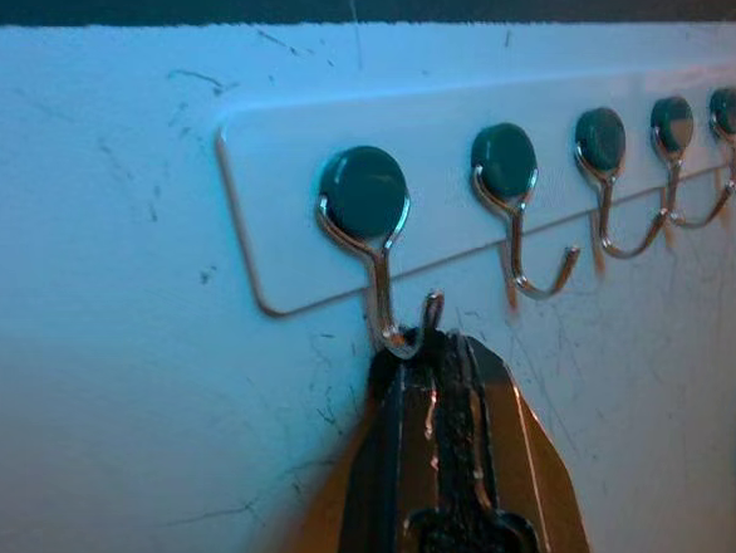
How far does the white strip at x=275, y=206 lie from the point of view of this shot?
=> It's 3.7 inches away.
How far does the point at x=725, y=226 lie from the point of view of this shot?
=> It's 8.0 inches away.
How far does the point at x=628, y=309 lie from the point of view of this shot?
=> It's 6.6 inches away.
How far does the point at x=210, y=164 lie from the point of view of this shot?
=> It's 3.5 inches away.
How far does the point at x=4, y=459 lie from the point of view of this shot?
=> It's 3.0 inches away.
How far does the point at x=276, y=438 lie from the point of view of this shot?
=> It's 3.9 inches away.
